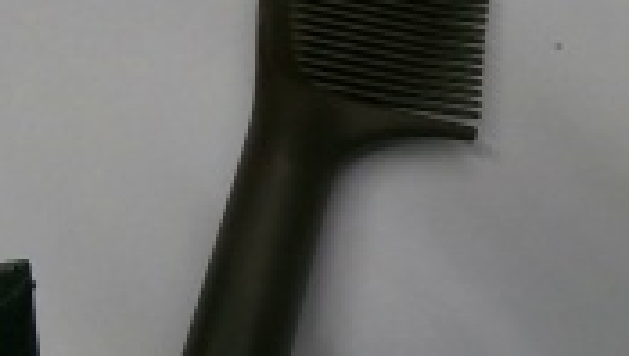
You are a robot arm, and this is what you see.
Let me know the depth of the comb at [253, 318]. Tell me briefly.
13.9 cm from the camera.

how far apart the comb at [253, 318] and the surface at [224, 120]
Answer in a sentence.
They're about 5.0 cm apart.

i need the depth for the surface at [339, 231]
Tell me briefly.
Maybe 15.8 cm.

What distance is there between the surface at [490, 347] and the surface at [454, 88]? Tell me briefly.
Somewhere around 5.6 cm.

